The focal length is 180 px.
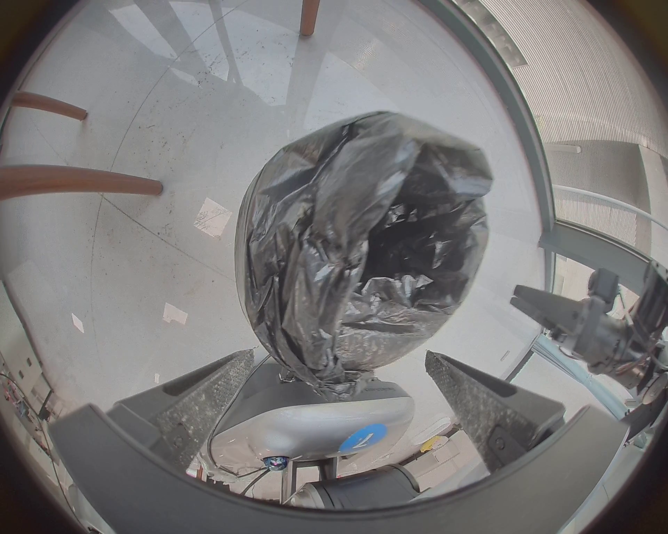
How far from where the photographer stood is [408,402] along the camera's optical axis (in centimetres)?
31.8

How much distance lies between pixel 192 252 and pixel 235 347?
0.254 m

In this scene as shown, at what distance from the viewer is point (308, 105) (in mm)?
242

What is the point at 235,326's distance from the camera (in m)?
0.382

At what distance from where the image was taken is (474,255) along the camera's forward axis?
0.142 m

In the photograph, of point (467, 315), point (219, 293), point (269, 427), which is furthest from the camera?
point (467, 315)

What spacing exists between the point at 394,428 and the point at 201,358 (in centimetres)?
50.5

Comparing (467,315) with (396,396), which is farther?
(467,315)

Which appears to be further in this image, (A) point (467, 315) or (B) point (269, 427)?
(A) point (467, 315)

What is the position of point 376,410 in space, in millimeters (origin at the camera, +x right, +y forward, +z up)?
(82, 284, -269)

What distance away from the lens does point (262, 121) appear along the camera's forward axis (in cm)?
24.1

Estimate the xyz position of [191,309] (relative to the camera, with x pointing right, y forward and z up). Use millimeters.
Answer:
(-320, 338, -92)

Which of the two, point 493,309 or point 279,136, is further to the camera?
point 493,309

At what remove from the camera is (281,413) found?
24.0 centimetres

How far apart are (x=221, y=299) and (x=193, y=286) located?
0.219 ft

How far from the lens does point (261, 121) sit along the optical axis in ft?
0.788

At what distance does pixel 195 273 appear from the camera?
1.039 ft

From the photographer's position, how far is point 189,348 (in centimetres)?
36.8

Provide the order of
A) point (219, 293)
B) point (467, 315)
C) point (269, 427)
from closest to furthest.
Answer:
point (269, 427)
point (219, 293)
point (467, 315)

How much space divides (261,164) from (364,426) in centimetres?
50.8

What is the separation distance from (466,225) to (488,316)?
830 millimetres

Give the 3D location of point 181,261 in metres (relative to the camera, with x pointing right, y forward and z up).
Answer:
(-0.306, 0.298, 0.014)

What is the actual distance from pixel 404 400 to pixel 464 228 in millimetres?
358
